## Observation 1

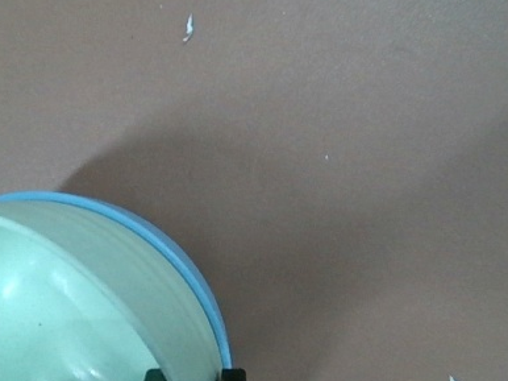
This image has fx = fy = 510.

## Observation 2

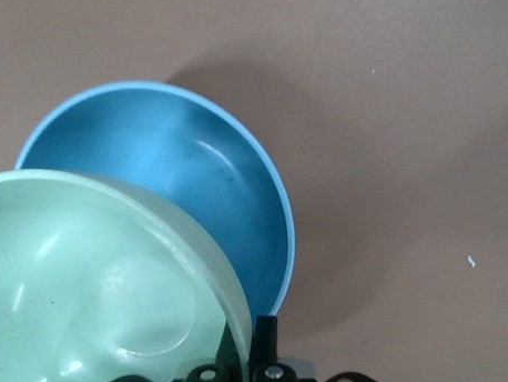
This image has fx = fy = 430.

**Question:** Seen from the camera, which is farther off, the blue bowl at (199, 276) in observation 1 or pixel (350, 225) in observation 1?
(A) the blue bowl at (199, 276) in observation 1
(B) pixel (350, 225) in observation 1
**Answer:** B

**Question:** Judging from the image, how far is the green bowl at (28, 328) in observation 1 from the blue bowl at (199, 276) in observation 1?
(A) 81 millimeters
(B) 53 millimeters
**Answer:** A

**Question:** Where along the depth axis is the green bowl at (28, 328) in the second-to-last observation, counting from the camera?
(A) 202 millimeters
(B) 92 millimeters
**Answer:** A

